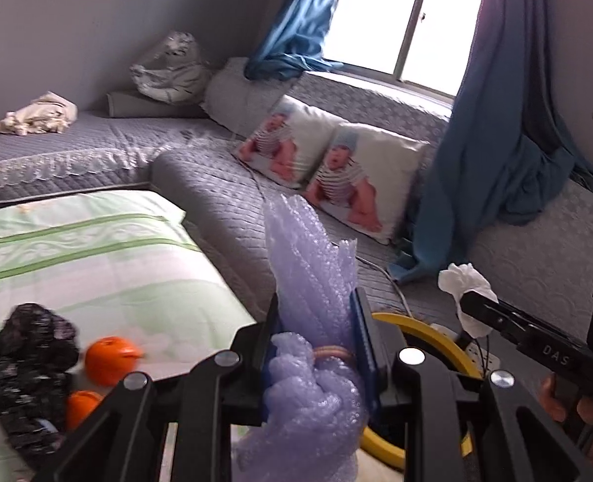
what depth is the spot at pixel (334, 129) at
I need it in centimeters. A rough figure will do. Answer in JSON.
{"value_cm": 119}
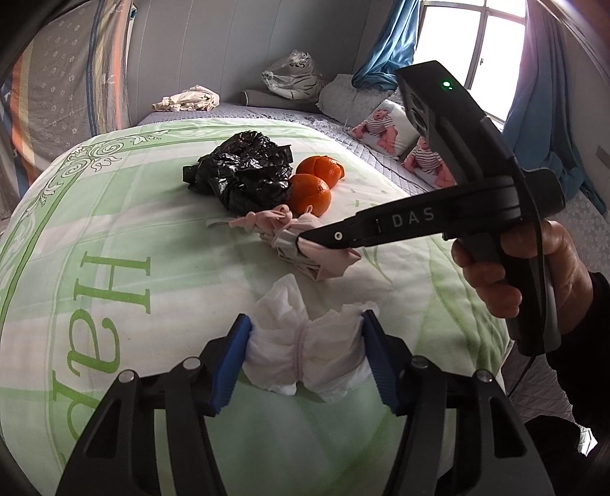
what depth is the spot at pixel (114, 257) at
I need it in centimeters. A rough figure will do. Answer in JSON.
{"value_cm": 15}
